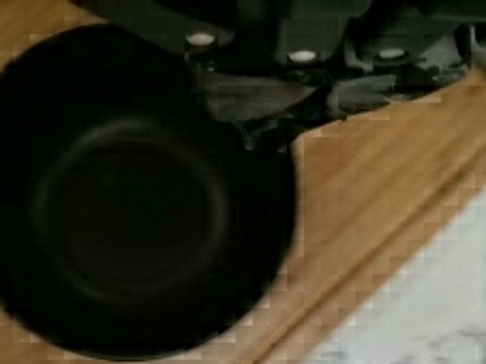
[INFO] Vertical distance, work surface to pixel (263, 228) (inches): 2.0
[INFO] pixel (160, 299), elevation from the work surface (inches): 0.9
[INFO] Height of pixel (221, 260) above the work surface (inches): 1.0
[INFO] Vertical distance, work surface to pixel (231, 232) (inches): 1.0
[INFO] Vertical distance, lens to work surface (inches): 15.4
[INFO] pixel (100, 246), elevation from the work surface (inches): 0.9
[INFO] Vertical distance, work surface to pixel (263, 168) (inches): 2.0
